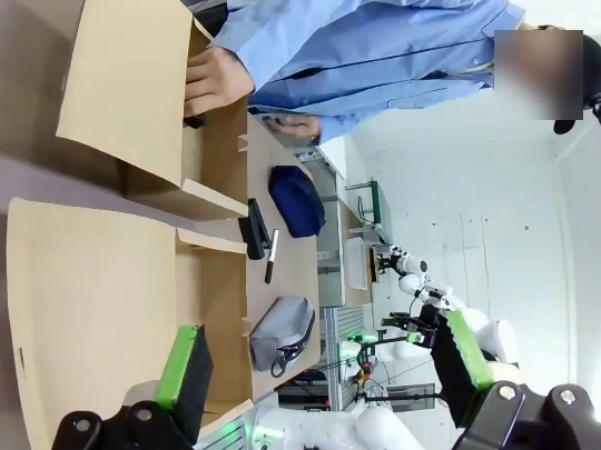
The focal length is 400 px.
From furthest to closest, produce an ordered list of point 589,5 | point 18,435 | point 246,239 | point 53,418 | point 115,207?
point 589,5
point 246,239
point 115,207
point 18,435
point 53,418

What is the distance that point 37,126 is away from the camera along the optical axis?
32.8 centimetres

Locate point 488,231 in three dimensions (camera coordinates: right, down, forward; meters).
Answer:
(1.833, 0.065, 3.662)

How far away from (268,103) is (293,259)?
15.68 inches

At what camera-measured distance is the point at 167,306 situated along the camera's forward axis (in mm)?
392

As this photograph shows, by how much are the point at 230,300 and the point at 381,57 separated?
54.6 cm

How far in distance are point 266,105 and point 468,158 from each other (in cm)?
344.2

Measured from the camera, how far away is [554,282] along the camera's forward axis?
3361 mm

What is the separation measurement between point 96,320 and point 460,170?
13.133ft

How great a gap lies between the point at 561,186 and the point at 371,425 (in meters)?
3.67

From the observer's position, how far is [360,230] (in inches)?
92.85

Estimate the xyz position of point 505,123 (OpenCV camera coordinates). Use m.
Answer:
(2.043, -1.009, 3.580)

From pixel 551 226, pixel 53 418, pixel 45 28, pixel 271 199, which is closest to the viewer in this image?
pixel 53 418

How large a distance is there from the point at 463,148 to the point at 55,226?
161.46 inches

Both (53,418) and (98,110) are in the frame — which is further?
(98,110)

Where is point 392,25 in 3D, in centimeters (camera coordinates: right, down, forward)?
(17.5, -38.2, 69.2)

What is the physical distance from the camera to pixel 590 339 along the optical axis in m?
2.85

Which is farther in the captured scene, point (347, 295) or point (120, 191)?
point (347, 295)

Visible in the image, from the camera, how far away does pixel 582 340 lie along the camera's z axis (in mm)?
2992

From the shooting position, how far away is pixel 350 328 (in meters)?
2.29

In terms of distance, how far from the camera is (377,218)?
7.486 ft

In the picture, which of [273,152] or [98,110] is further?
[273,152]

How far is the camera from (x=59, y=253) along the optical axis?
270 millimetres
